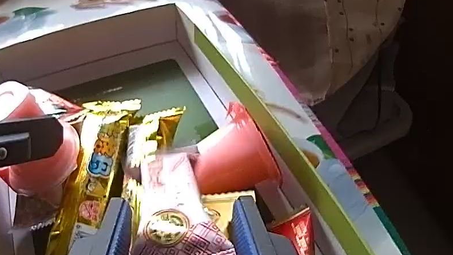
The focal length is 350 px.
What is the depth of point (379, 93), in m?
0.616
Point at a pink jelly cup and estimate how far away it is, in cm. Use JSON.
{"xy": [235, 156], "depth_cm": 15.7}
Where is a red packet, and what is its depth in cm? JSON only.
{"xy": [295, 228], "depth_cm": 14.5}
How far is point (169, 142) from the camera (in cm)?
18.6
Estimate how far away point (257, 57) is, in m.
0.269
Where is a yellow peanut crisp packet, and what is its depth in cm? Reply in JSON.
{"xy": [104, 127], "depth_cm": 19.1}
